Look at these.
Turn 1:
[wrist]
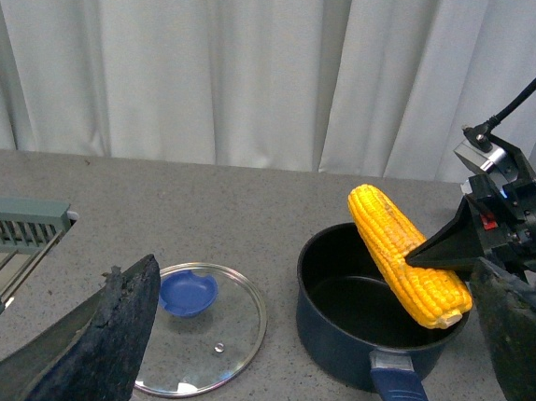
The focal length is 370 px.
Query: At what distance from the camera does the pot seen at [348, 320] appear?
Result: 415 mm
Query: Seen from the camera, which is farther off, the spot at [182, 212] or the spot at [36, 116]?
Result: The spot at [36, 116]
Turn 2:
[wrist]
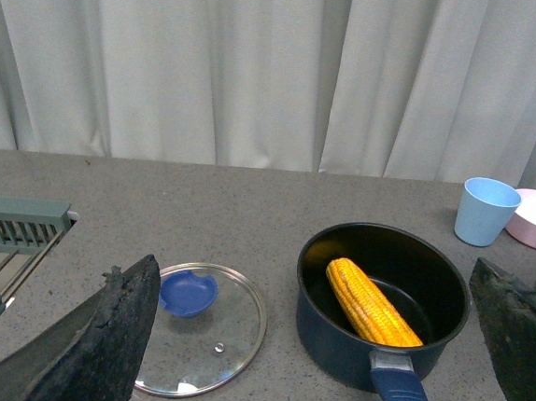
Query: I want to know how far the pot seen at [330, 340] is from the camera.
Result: 333 mm
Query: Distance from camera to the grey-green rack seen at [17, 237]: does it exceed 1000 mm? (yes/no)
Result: No
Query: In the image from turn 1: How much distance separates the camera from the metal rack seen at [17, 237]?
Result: 606 mm
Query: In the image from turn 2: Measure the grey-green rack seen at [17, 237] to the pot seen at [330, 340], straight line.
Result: 537 mm
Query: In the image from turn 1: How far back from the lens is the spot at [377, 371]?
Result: 291 mm
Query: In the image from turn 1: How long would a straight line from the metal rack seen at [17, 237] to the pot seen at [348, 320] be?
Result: 535 mm
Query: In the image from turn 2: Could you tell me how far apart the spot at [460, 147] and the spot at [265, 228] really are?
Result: 399 mm
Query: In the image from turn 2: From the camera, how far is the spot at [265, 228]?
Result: 564 mm
